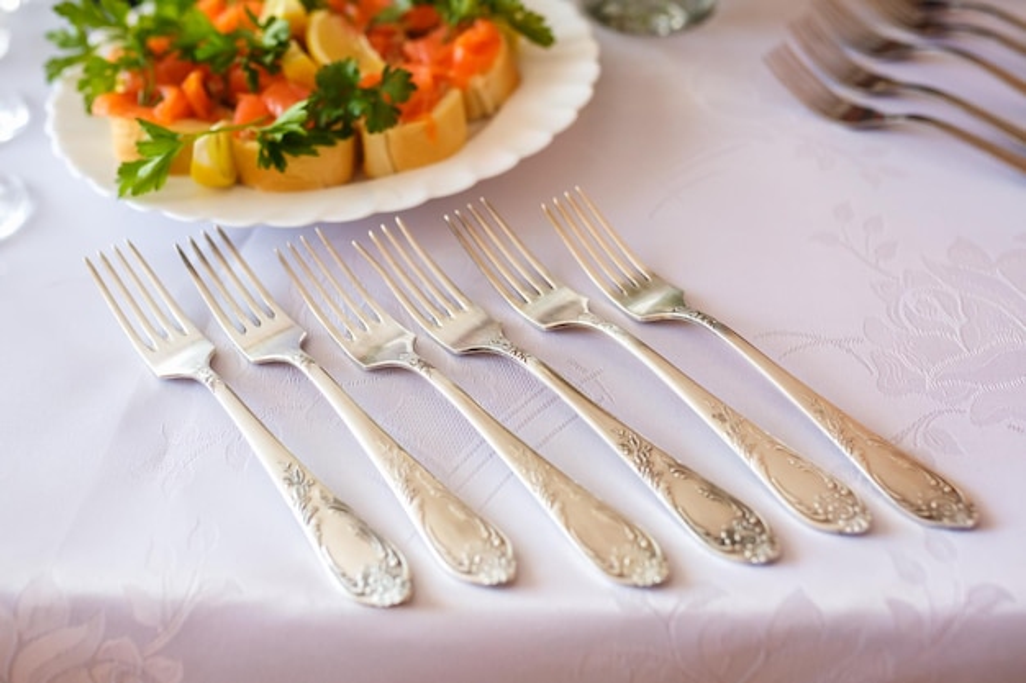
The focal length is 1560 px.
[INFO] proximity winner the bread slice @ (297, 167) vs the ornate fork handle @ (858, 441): ornate fork handle
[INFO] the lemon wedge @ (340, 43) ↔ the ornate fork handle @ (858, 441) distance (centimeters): 28.8
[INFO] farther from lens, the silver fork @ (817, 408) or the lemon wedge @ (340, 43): lemon wedge
